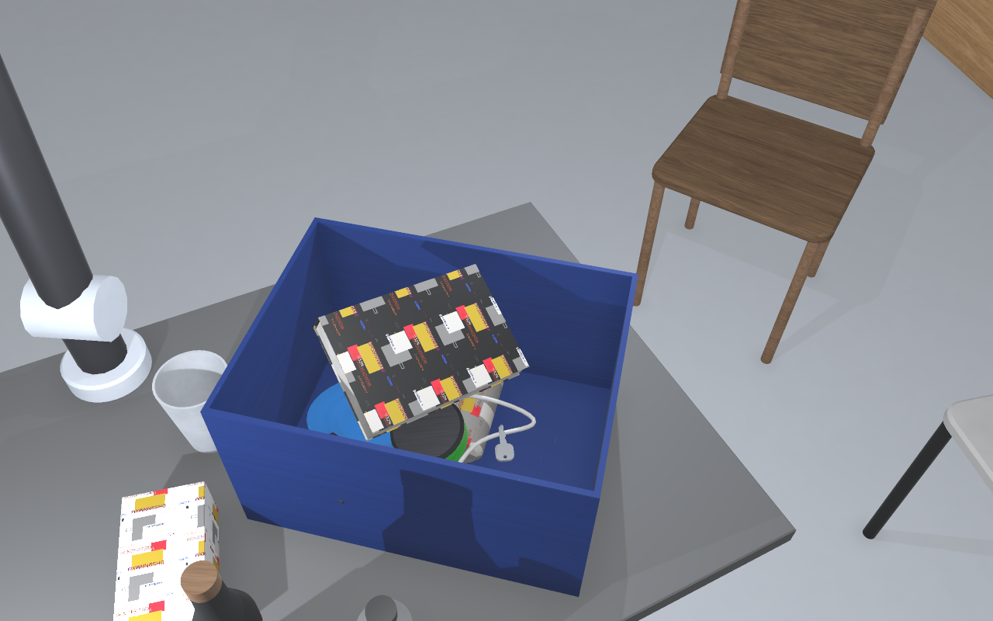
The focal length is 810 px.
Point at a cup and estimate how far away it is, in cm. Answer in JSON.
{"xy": [188, 390], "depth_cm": 102.4}
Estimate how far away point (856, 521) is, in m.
1.838
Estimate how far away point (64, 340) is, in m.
1.028
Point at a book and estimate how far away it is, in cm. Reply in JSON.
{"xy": [419, 349], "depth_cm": 87.4}
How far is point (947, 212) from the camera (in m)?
2.562
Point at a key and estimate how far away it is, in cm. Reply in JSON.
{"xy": [503, 448], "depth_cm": 91.9}
